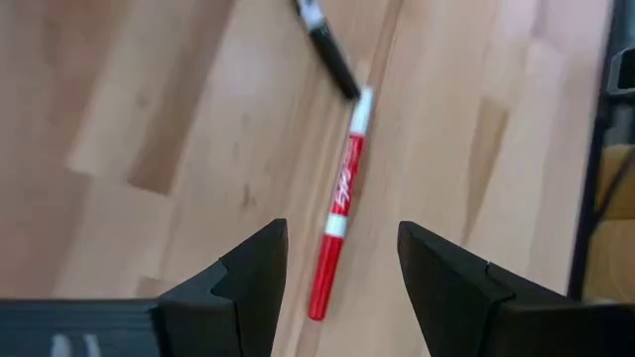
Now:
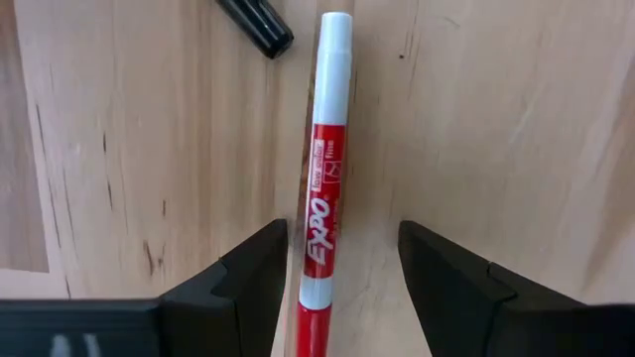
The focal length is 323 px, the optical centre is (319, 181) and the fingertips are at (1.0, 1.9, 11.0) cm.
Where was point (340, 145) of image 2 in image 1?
[361, 144]
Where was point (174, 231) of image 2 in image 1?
[268, 182]
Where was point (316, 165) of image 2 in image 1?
[347, 150]
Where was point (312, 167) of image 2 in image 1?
[345, 151]
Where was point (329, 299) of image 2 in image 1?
[344, 234]
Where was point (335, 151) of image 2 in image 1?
[358, 146]
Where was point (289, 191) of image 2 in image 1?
[338, 164]
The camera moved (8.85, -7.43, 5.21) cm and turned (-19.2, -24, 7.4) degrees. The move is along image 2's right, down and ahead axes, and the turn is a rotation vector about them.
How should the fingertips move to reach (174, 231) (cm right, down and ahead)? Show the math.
Same point in image 1: (268, 182)
Lens distortion: small
Corrected for the turn = (268, 182) rotated by (19.2, 24, -7.4) degrees = (401, 65)
Shift in x = 401 - 174 = 227 px
Pixels from centre = 401 - 319 = 82 px
Depth = (focal length · move right - pixels from centre · move ahead) / shift = (323 · 8.85 - 82 · 5.21) / 227 = (2858.55 - 427.22) / 227 = 2431.33 / 227 = 10.7 cm
Right of the camera = (x - centre x) · depth / focal length = (174 - 319) · 10.7 / 323 = -4.8 cm
Down from the camera = (y - centre y) · depth / focal length = (231 - 181) · 10.7 / 323 = 1.7 cm
Offset = (right, down, depth) - fingertips = (-4.8, 1.7, 10.7) - (1.0, 1.9, 11.0) = (-5.8, -0.2, -0.3) cm
Would closing now pinch that exact spot? no
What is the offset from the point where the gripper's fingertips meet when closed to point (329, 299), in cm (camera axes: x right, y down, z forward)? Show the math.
Same point in image 1: (344, 234)
Lens distortion: small
Corrected for the turn = (344, 234) rotated by (19.2, 24, -7.4) degrees = (496, 109)
Shift in y = 109 - 299 = -190 px
Pixels from centre = 109 - 181 = -72 px
Depth = (focal length · move down - pixels from centre · move ahead) / shift = (323 · (-7.43) - (-72) · 5.21) / (-190) = (-2399.89 - (-375.12)) / (-190) = -2024.77 / (-190) = 10.7 cm
Right of the camera = (x - centre x) · depth / focal length = (329 - 319) · 10.7 / 323 = 0.3 cm
Down from the camera = (y - centre y) · depth / focal length = (299 - 181) · 10.7 / 323 = 3.9 cm
Offset = (right, down, depth) - fingertips = (0.3, 3.9, 10.7) - (1.0, 1.9, 11.0) = (-0.7, 2.0, -0.3) cm
Would closing now pinch that exact spot? maybe
